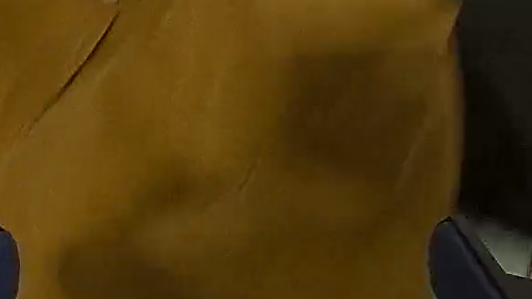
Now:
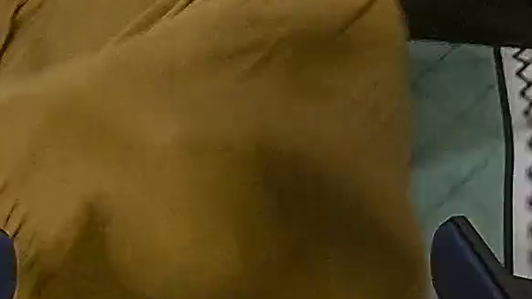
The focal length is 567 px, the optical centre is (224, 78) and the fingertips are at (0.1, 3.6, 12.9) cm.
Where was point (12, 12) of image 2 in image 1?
[104, 26]
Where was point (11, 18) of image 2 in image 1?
[102, 33]
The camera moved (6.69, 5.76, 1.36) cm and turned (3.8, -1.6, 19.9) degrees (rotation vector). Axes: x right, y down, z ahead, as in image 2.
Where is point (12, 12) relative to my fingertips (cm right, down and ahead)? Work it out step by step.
In image 1: (104, 26)
Lens distortion: too large to triangulate
Depth ≈ 33.6 cm
Right of the camera ≈ -13.3 cm
Down from the camera ≈ -4.1 cm
Offset = (right, down, depth) - fingertips = (-13.3, -4.1, 33.6) - (0.1, 3.6, 12.9) = (-13.4, -7.7, 20.7) cm
Is that point where the fingertips would close? no
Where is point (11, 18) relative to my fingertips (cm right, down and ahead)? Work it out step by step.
In image 1: (102, 33)
Lens distortion: too large to triangulate
Depth ≈ 33.3 cm
Right of the camera ≈ -13.3 cm
Down from the camera ≈ -3.7 cm
Offset = (right, down, depth) - fingertips = (-13.3, -3.7, 33.3) - (0.1, 3.6, 12.9) = (-13.4, -7.3, 20.4) cm
Is that point where the fingertips would close? no
